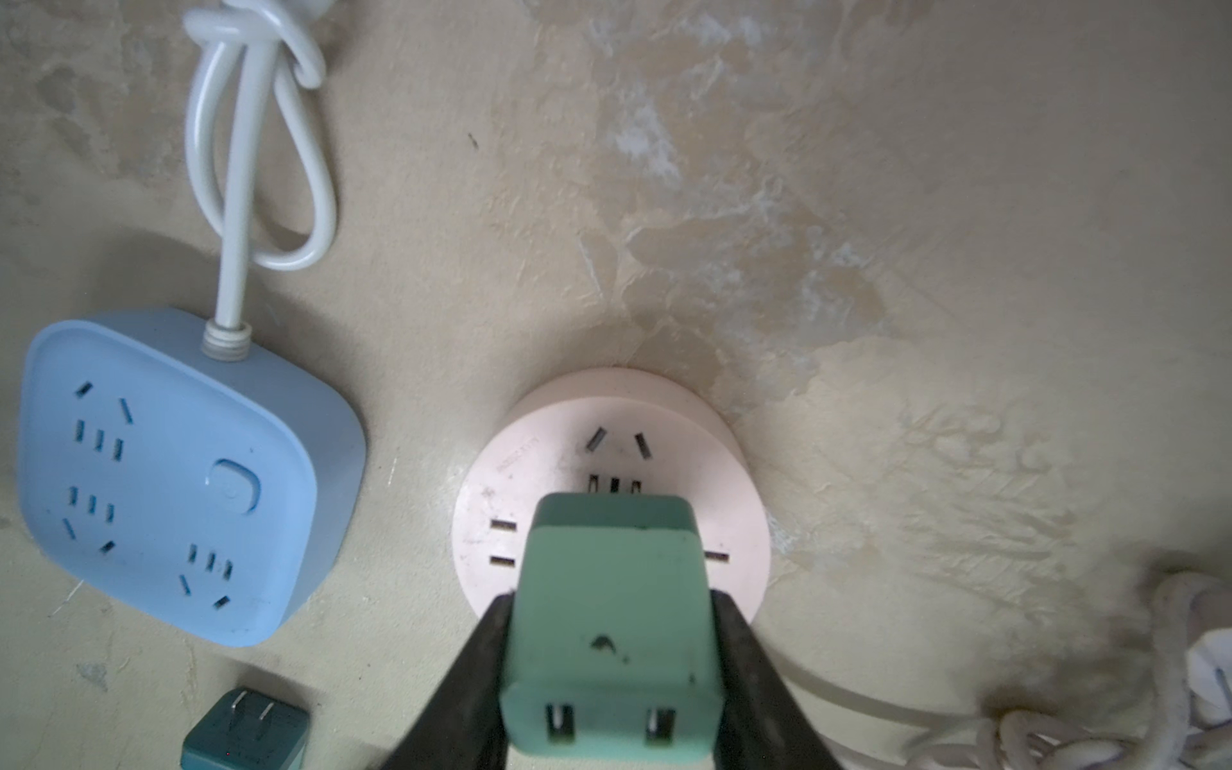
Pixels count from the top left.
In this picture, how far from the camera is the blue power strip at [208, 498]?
140 millimeters.
